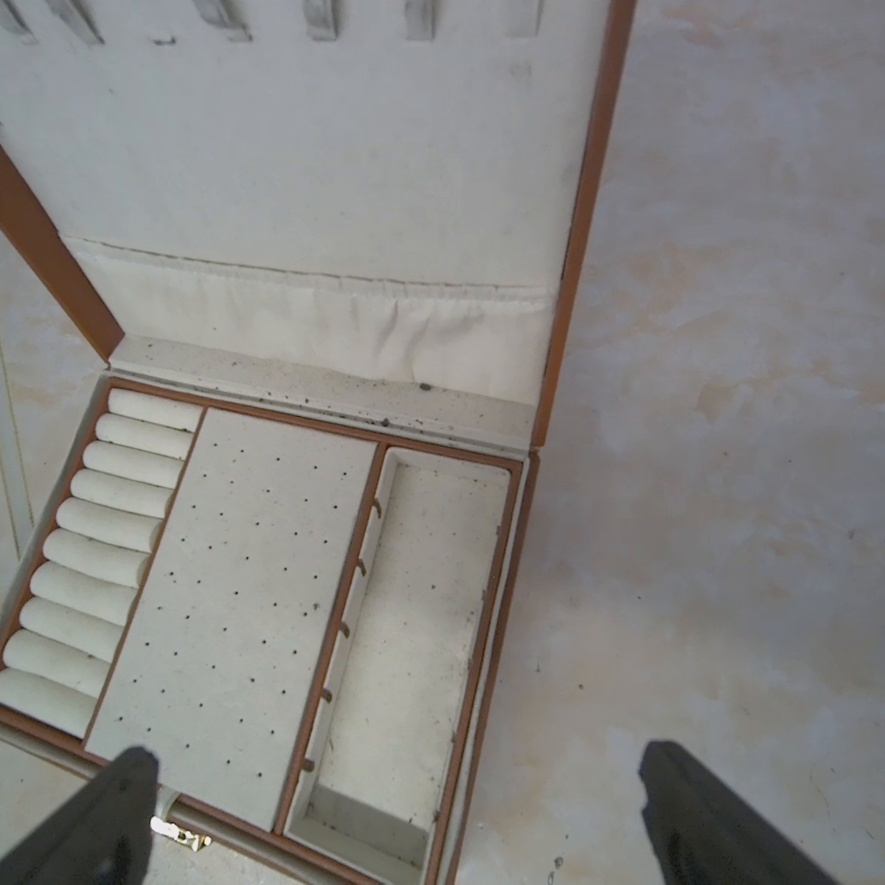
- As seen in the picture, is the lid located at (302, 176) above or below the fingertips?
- above
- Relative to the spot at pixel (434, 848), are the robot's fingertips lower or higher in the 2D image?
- higher
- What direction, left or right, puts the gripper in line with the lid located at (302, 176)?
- left
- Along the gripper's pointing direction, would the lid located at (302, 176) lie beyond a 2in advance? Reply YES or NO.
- YES
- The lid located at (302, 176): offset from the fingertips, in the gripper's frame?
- 1.3in to the left; 3.8in up; 4.8in forward
